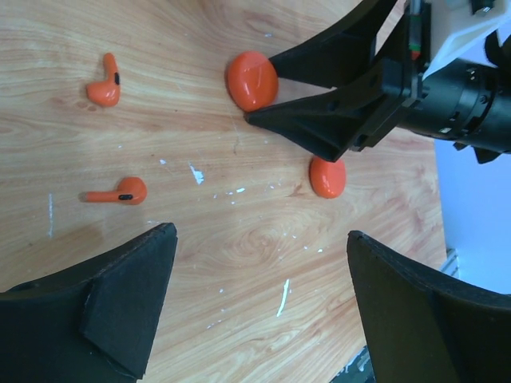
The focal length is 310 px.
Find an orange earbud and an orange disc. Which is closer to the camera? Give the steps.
Orange earbud: at (104, 93), depth ~ 16.9 cm
Orange disc: at (252, 80), depth ~ 24.2 cm
Comparison: 16.9 < 24.2
Answer: orange earbud
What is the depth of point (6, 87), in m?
0.15
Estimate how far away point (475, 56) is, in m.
0.67
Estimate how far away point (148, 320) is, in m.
0.12
